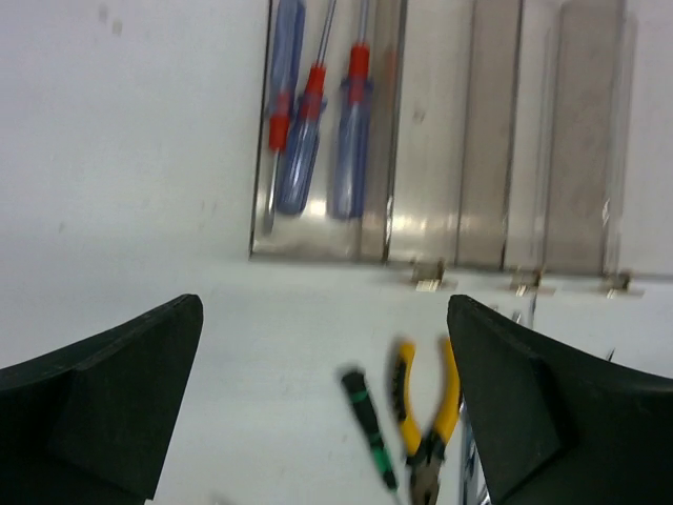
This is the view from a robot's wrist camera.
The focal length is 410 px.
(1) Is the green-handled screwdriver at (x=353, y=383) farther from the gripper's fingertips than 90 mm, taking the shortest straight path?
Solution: yes
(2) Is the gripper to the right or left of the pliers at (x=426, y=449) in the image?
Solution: left
